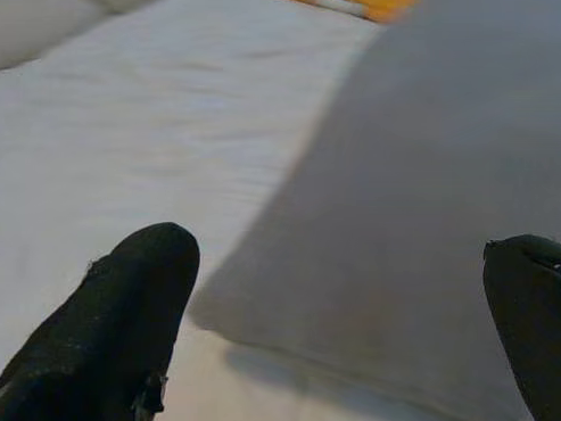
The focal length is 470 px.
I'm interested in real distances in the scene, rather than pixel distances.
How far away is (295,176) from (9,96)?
74.6 cm

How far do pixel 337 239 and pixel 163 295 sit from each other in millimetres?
138

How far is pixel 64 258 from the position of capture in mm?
440

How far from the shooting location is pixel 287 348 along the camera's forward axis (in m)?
0.231

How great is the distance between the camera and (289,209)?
0.237m

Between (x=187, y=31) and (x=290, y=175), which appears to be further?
(x=187, y=31)

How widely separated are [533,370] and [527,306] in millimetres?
11

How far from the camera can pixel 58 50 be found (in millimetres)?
909

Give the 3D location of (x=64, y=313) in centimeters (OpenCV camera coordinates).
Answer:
(-3.1, 1.5, 6.7)

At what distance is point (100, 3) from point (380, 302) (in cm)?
99.2

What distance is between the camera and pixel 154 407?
76 mm

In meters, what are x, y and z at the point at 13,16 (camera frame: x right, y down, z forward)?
(-0.513, -0.373, 0.908)

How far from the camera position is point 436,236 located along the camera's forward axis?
0.183 meters

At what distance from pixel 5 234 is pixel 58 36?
59.0 cm

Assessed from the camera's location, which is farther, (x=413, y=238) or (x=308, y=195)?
(x=308, y=195)

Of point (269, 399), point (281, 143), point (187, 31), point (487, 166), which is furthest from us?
point (187, 31)

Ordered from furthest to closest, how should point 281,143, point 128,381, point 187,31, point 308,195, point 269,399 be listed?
point 187,31, point 281,143, point 269,399, point 308,195, point 128,381

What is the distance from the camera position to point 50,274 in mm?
429

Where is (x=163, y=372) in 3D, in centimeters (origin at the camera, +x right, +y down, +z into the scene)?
(-2.1, 2.9, 8.2)

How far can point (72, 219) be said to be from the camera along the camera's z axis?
48.5 cm

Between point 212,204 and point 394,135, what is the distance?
0.837ft

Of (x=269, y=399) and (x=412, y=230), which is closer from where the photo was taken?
(x=412, y=230)

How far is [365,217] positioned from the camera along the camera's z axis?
0.206 m
